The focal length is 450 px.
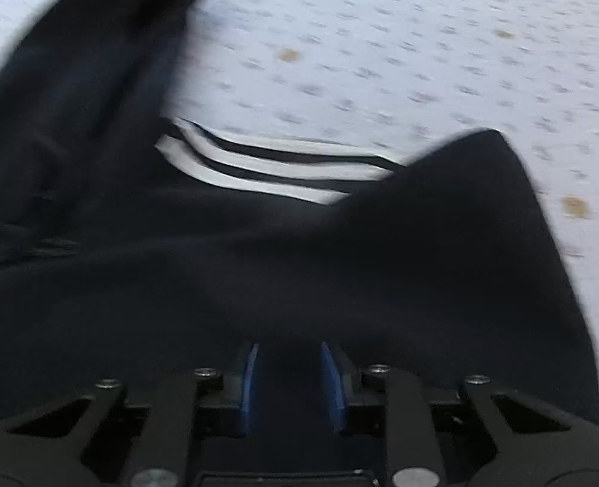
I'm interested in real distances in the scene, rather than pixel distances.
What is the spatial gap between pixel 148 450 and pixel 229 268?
0.449 ft

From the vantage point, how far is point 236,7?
439 mm

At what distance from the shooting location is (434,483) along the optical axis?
5.6 centimetres

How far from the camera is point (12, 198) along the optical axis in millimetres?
261

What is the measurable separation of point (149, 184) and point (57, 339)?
12.0cm

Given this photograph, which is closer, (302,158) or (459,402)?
(459,402)

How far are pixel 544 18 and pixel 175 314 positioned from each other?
53.2 cm

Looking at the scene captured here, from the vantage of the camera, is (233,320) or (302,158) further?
(302,158)

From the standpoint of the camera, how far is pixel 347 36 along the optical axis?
15.38 inches

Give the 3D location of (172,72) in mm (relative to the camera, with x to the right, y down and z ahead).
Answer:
(-99, -135, 320)

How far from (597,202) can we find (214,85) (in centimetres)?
31.6

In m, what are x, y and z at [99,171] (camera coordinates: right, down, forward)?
(-0.134, -0.048, 0.273)

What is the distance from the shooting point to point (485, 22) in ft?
1.365

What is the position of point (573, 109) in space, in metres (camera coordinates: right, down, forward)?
(0.245, -0.119, 0.329)

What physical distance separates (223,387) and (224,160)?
212mm

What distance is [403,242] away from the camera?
200mm

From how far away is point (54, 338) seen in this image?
0.184 metres

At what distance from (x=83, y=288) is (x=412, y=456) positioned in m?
0.181

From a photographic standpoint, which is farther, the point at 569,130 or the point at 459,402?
the point at 569,130

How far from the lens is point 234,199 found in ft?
0.853

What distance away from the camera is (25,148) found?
0.281 m

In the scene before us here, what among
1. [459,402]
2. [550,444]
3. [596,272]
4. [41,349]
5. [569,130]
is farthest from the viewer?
[569,130]

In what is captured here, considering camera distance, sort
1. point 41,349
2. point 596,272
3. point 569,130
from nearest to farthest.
point 41,349
point 596,272
point 569,130
